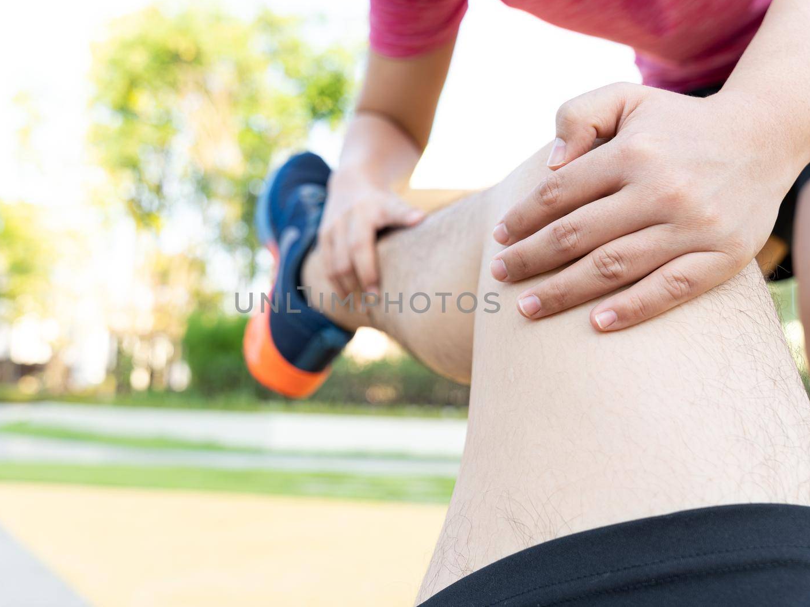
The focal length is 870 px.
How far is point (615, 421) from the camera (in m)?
0.66
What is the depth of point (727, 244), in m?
0.68
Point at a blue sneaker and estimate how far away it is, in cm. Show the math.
Location: (288, 241)
Edge pixels: (290, 396), (296, 155)
Size in the image = √((296 - 290)² + (396 - 155)²) = 241 px
True size ≈ 26.0 cm
Distance from the camera = focal length · true size / size in the image = 870 · 26.0 / 241 = 93.9 cm
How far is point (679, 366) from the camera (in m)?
0.66
